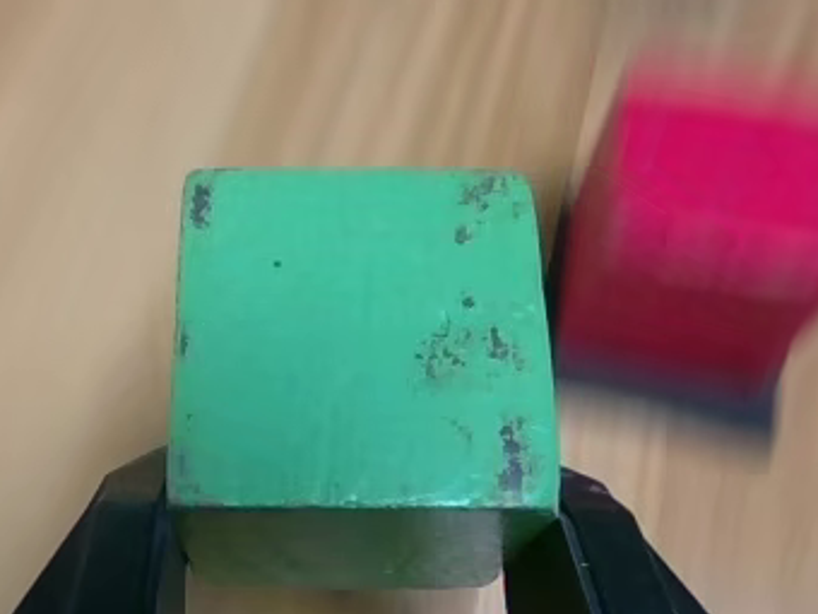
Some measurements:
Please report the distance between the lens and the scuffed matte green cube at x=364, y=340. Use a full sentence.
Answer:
The scuffed matte green cube at x=364, y=340 has a depth from the camera of 9.5 cm.
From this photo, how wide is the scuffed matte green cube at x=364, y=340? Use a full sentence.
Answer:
The physical width of the scuffed matte green cube at x=364, y=340 comes out to 3.8 cm.
